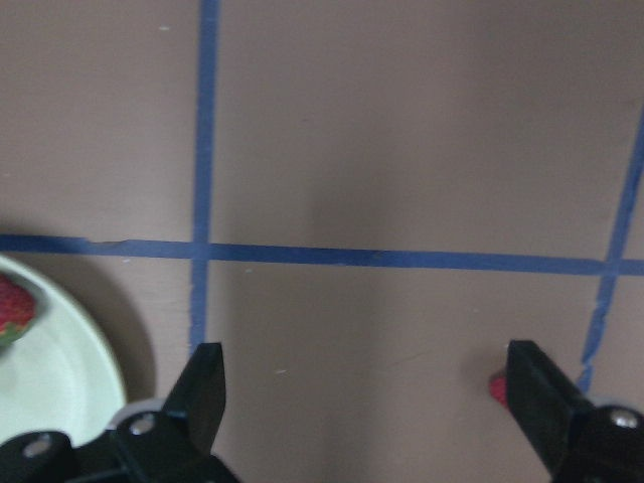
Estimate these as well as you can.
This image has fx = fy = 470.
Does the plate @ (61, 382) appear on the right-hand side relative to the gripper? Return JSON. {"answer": false}
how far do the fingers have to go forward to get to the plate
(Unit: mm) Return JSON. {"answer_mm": 97}
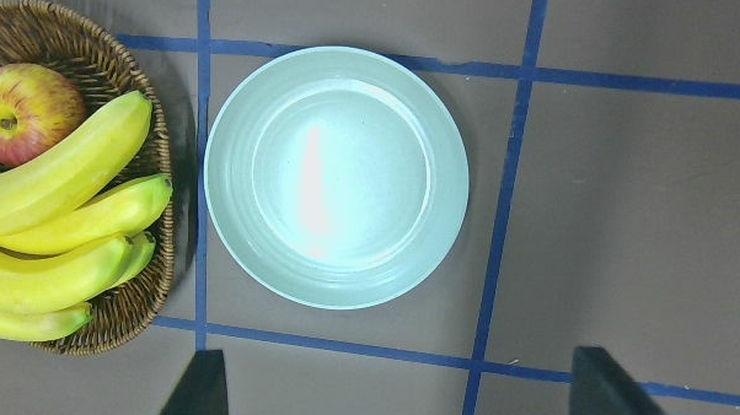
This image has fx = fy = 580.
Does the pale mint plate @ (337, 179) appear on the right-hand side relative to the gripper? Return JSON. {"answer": false}
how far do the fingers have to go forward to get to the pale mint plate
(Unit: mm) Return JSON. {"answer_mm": 287}
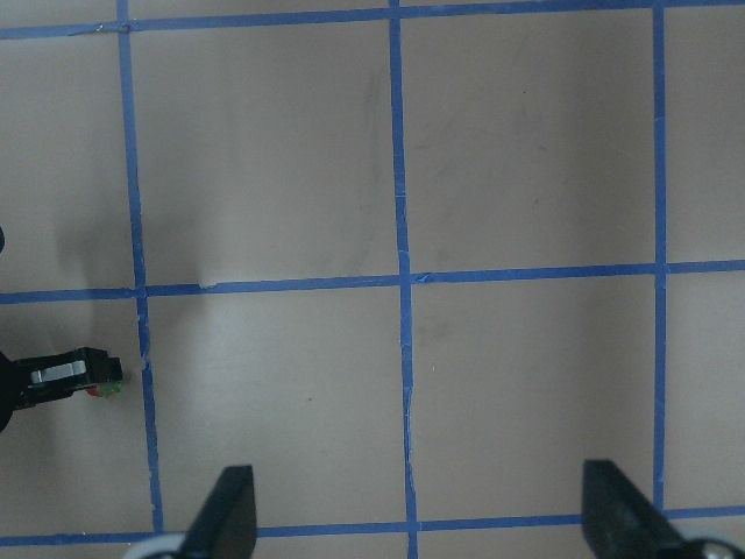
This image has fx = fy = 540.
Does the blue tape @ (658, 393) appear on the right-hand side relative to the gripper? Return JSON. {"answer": true}
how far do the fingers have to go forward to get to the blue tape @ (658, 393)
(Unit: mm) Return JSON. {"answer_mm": 346}
